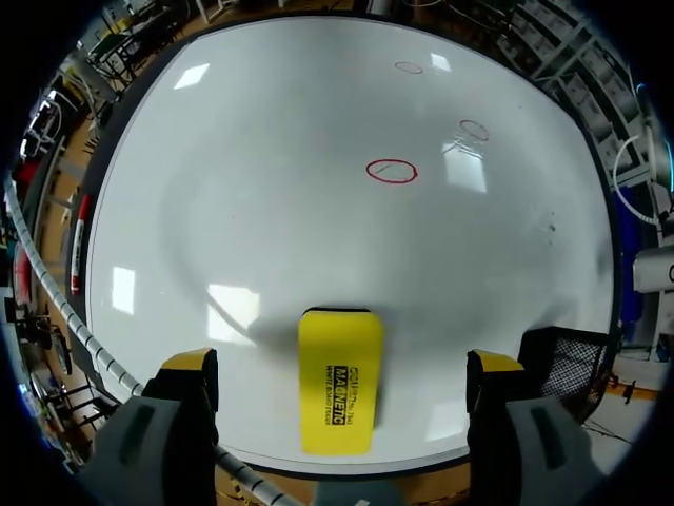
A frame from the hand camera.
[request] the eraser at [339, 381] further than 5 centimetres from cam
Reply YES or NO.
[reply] YES
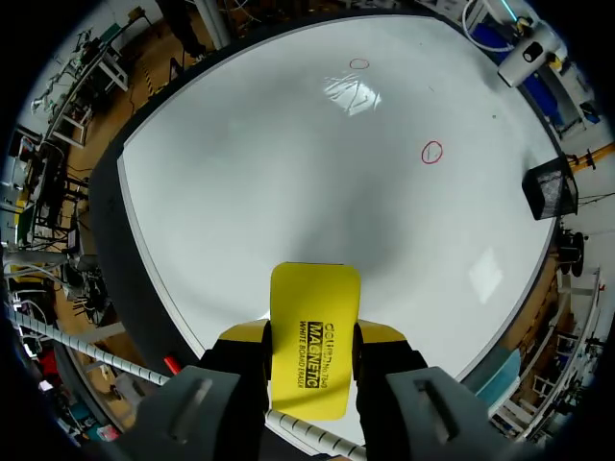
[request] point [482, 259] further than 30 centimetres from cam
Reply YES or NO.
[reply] NO
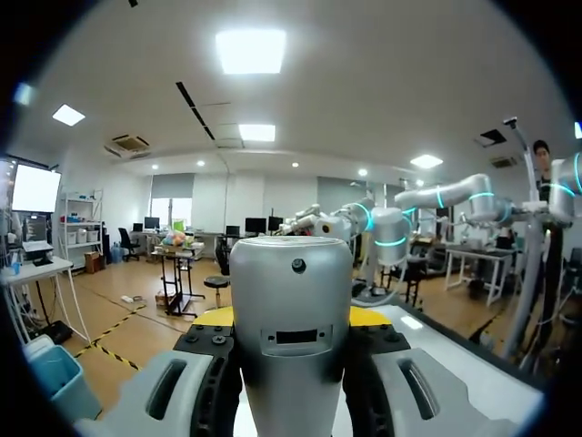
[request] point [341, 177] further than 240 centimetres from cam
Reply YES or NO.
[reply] YES
